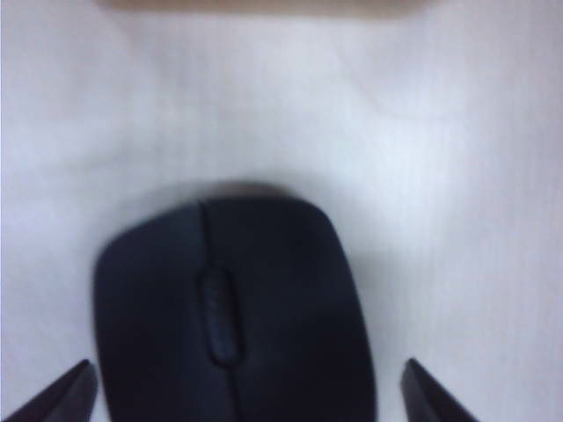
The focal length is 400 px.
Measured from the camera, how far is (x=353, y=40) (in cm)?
10.0

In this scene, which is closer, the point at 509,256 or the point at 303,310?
the point at 303,310

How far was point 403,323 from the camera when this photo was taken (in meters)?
0.121

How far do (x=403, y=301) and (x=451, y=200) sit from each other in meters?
0.033

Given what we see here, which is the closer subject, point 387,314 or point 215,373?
point 215,373

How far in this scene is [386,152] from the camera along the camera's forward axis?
4.25 inches

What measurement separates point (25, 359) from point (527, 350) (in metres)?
0.151

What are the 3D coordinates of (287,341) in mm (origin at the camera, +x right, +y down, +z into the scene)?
(0, 29, 88)

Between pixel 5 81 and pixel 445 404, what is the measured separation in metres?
0.122

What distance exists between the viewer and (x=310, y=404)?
0.290 ft

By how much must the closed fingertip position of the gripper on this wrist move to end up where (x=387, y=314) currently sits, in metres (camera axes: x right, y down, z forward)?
(0.039, -0.006, 0.024)

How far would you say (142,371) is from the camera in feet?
0.287

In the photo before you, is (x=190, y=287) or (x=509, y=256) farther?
(x=509, y=256)

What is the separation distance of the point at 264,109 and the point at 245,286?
0.045 meters

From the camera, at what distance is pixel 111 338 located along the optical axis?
0.090 meters

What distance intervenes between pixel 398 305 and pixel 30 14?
0.122m

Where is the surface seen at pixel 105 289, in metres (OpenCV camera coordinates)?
(-0.042, 0.019, 0.093)

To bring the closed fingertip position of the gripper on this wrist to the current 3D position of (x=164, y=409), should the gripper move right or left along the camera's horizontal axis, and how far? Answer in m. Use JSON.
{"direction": "left", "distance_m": 0.017}

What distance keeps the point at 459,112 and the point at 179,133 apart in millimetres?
74

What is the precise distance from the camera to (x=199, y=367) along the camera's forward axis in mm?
85

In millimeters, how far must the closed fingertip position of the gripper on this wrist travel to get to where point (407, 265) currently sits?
53

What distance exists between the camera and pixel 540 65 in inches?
4.19

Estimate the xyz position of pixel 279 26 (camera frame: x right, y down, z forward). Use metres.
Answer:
(-0.002, -0.045, 0.098)

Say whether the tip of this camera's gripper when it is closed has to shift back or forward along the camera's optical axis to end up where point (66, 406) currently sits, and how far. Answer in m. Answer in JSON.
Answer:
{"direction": "back", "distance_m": 0.017}

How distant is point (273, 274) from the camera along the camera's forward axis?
8.9 cm
